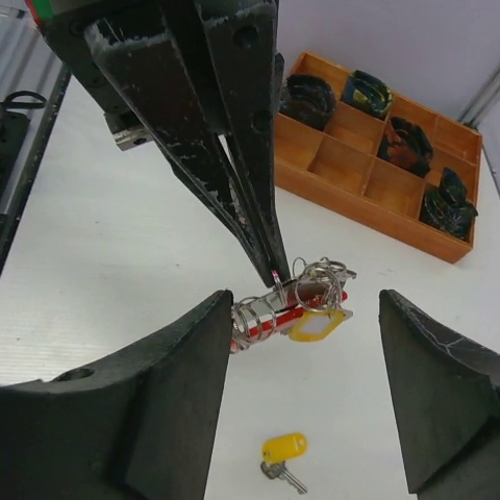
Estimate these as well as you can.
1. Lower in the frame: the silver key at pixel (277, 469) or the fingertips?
the silver key at pixel (277, 469)
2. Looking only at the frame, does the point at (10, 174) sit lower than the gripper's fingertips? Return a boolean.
false
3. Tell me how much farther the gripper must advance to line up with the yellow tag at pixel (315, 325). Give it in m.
roughly 0.022 meters
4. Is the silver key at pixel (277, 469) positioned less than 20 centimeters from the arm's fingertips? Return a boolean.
false
